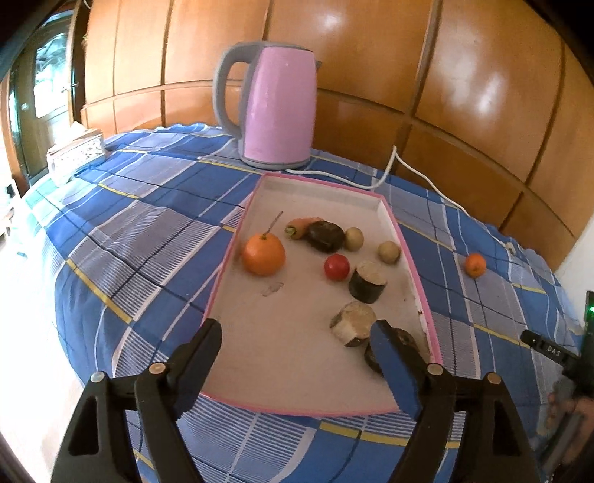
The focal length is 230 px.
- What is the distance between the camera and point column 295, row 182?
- 12.4 inches
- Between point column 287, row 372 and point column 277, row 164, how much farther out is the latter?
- 8.8 inches
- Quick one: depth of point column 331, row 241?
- 9.3 inches
